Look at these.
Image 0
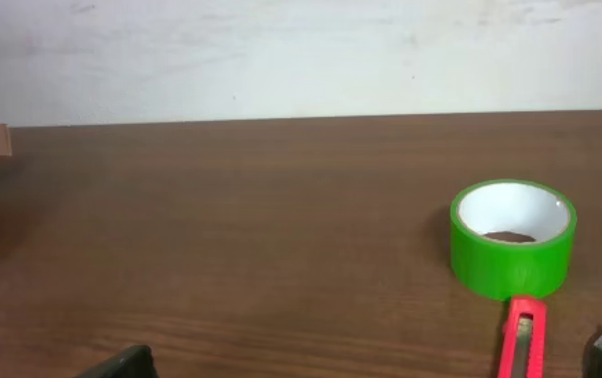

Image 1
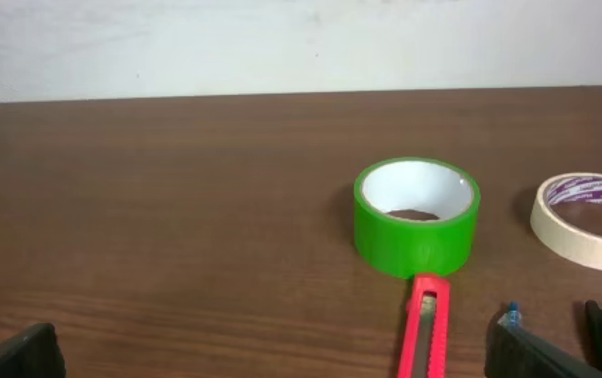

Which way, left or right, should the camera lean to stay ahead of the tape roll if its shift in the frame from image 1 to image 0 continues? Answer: right
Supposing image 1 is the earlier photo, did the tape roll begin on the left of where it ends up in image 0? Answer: yes
